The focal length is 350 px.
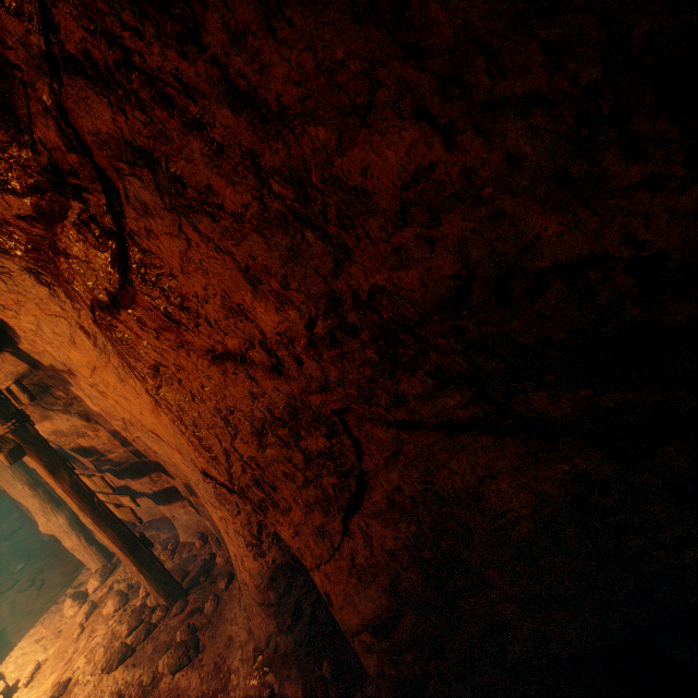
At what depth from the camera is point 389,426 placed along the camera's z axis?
186 cm

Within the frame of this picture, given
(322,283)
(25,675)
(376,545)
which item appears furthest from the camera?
(25,675)

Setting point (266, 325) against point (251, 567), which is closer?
point (266, 325)

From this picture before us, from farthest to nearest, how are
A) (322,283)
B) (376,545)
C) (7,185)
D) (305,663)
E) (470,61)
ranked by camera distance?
(305,663) > (376,545) > (7,185) > (322,283) > (470,61)

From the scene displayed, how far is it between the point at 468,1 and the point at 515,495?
1894 mm

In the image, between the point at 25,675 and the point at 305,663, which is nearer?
the point at 305,663

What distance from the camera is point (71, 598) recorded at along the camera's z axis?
5465mm

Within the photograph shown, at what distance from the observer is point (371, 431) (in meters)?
1.92

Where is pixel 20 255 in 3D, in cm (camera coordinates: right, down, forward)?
(-207, -59, 220)

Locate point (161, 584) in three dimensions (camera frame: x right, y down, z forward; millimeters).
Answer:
(-2315, 2909, 4320)

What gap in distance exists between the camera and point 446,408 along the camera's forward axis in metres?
1.63

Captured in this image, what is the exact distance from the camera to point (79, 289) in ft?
7.14

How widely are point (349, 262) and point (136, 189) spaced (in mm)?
985

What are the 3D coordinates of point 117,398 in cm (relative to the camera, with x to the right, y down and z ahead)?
(-219, 47, 330)

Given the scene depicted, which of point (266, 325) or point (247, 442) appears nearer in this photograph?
point (266, 325)

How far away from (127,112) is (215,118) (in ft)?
1.46

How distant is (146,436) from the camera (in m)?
3.59

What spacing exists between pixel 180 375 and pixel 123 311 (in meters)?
0.50

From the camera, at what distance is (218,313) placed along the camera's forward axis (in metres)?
1.75

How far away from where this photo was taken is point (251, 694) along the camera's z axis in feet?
10.1

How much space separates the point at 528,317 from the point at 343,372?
2.80 feet

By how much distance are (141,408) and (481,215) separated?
3.18 m

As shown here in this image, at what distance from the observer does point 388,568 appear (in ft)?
6.98
